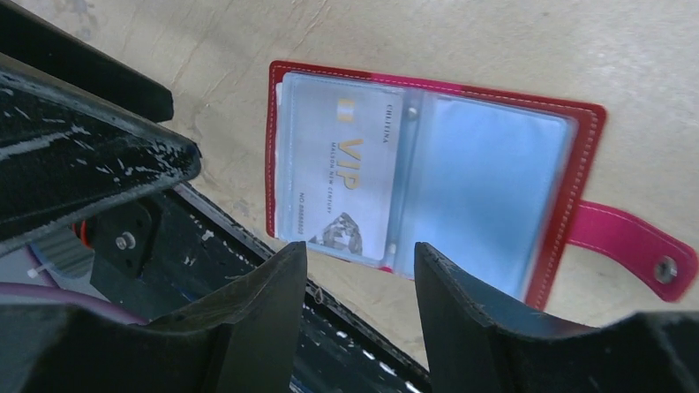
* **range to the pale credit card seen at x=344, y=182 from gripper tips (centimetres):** 6
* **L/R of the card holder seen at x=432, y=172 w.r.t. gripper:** right
